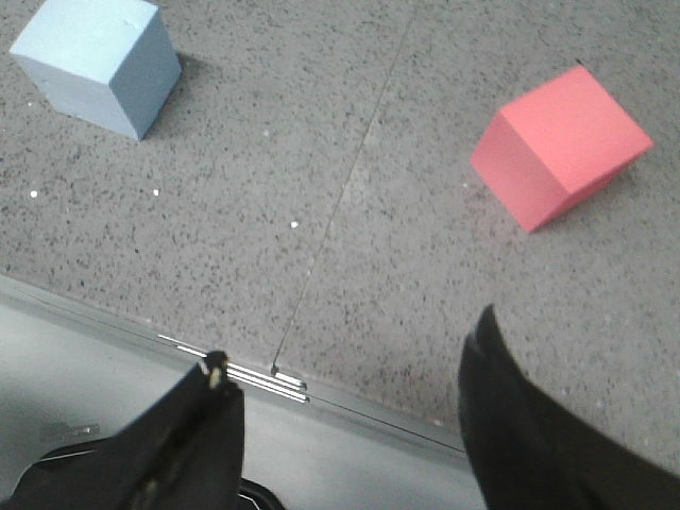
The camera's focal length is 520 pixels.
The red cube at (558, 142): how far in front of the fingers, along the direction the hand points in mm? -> about 186 millimeters
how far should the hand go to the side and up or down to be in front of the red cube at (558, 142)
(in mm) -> right by 114 millimeters, up by 22 millimeters
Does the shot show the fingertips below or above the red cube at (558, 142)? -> below
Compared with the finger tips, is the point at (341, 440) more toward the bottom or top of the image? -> bottom
